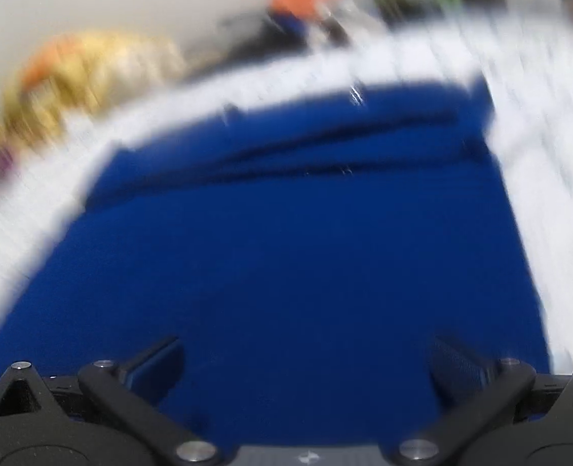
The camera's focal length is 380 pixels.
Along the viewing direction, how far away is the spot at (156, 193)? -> Seen from the camera, the spot at (156, 193) lies at a depth of 37.8 centimetres.
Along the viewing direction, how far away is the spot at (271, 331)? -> Seen from the camera, the spot at (271, 331) lies at a depth of 19.6 centimetres.
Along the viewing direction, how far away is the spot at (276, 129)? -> Seen from the camera, the spot at (276, 129) lies at a depth of 41.6 centimetres.
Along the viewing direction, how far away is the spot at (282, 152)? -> Seen from the camera, the spot at (282, 152) lies at a depth of 35.3 centimetres.
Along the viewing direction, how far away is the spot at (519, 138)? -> Seen from the camera, the spot at (519, 138) lies at a depth of 27.9 centimetres.
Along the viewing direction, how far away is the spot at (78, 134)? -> Seen from the camera, the spot at (78, 134) lies at a depth of 72.7 centimetres.
